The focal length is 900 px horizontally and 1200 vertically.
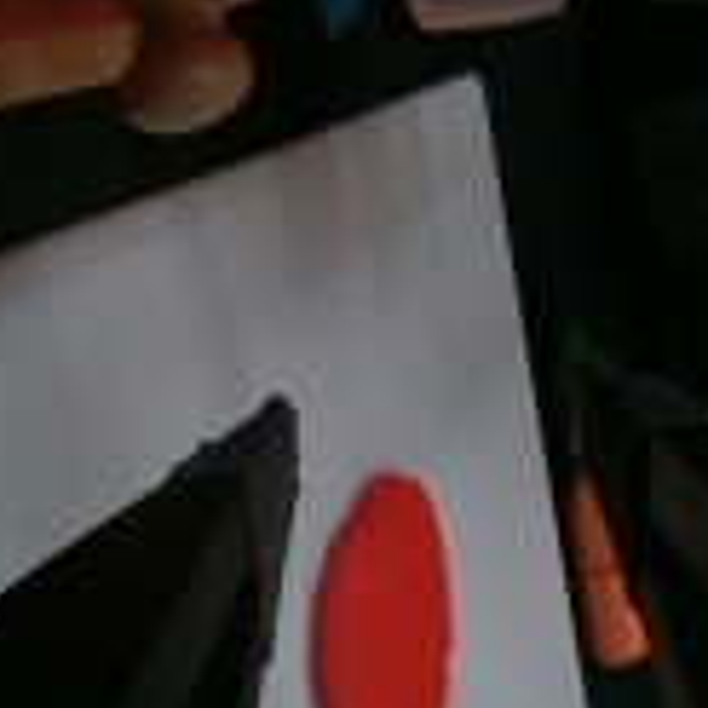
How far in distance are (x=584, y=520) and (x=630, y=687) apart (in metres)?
0.105

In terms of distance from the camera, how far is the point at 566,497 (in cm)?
42.7

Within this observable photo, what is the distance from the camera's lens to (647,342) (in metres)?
0.579

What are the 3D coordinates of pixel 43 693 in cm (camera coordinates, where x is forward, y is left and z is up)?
(7.8, 2.6, -2.1)

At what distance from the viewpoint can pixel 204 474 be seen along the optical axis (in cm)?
11.4

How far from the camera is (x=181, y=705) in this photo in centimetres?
8.9

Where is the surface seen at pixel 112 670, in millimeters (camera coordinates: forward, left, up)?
(79, 20, -20)

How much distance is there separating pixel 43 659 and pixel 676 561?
0.079 m

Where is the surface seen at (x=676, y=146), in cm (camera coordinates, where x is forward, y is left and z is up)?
(51.6, -19.1, 9.2)

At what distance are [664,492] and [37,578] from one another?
73 mm

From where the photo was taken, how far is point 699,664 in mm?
114

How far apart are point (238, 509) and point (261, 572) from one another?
1.7cm

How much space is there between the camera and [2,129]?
0.616 feet

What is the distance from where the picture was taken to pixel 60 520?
0.190 m

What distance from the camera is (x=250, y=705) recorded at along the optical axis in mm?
118

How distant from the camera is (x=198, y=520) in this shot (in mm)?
103
